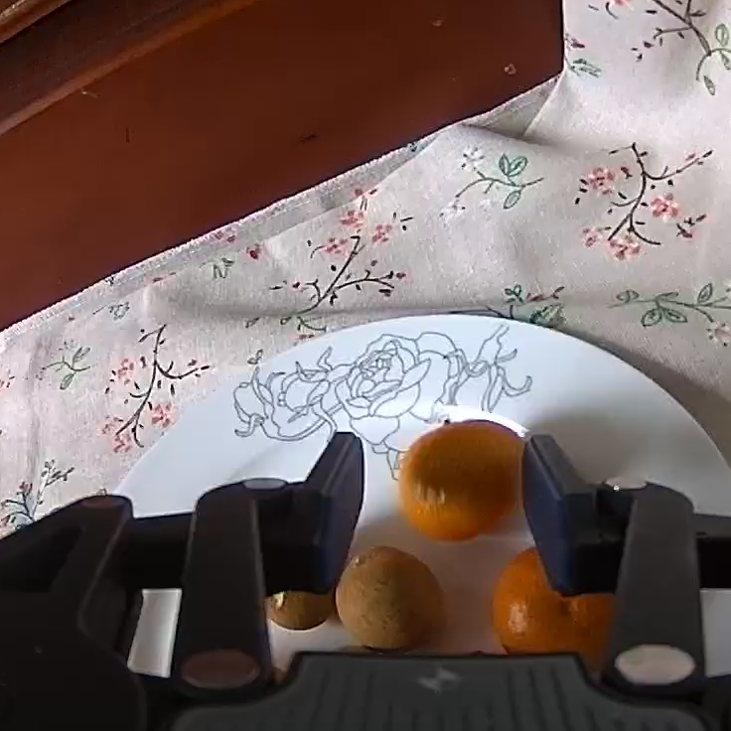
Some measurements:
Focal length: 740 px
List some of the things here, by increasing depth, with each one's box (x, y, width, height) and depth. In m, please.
1. brown round fruit: [336, 546, 108, 104], 0.162 m
2. brown round fruit: [266, 591, 68, 40], 0.171 m

